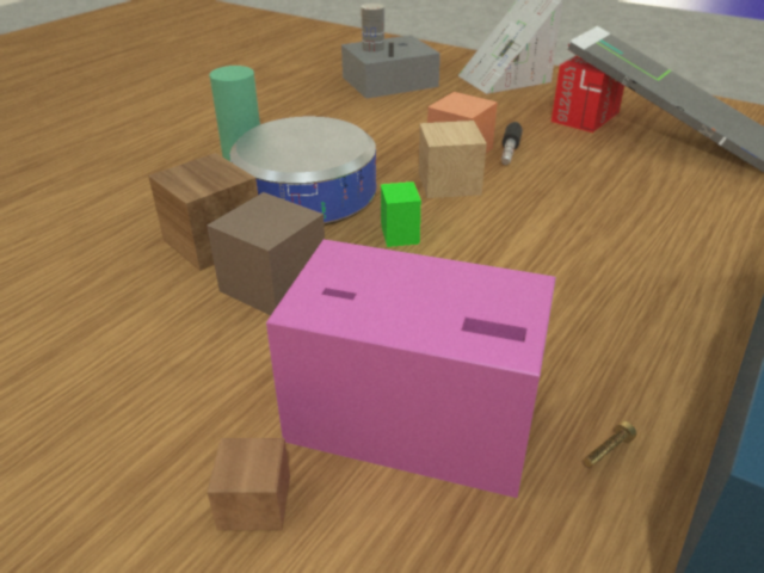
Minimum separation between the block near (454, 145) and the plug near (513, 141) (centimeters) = 2.0
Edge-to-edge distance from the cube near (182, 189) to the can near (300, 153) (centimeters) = 0.7
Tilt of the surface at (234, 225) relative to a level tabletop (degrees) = 0
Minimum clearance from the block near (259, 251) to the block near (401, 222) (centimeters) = 4.2
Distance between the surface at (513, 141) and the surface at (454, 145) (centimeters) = 8.1
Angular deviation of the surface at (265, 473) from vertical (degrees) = 90
